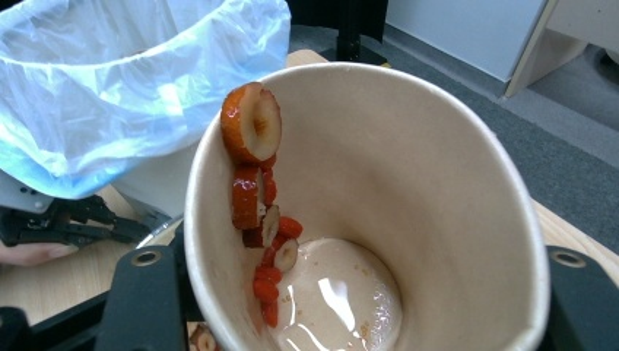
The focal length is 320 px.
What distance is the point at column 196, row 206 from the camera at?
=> ~0.066 meters
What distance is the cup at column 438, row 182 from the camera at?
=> ~0.095 meters
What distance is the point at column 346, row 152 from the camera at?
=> ~0.123 meters
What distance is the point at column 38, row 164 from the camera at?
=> ~0.217 meters
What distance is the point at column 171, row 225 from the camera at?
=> ~0.252 meters
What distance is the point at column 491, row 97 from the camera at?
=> ~1.453 meters
